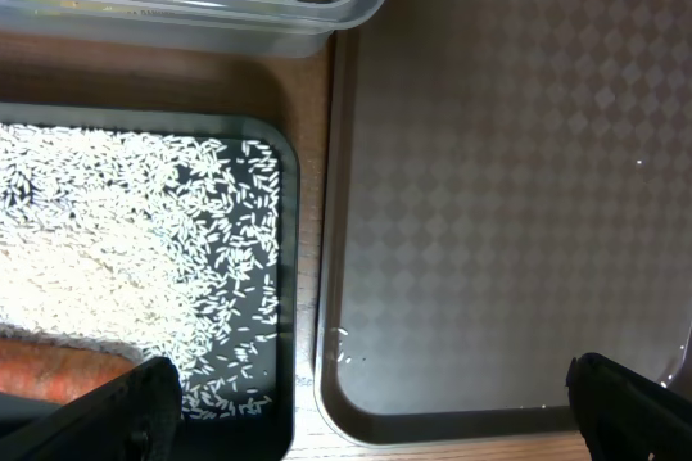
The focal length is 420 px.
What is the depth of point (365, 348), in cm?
26.3
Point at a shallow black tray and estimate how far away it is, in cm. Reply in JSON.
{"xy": [284, 256], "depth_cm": 24.2}
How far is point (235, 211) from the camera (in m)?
0.231
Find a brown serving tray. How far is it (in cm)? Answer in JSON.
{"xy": [521, 191], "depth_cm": 26.7}
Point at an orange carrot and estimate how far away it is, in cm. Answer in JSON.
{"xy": [35, 365], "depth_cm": 20.7}
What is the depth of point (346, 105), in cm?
23.5
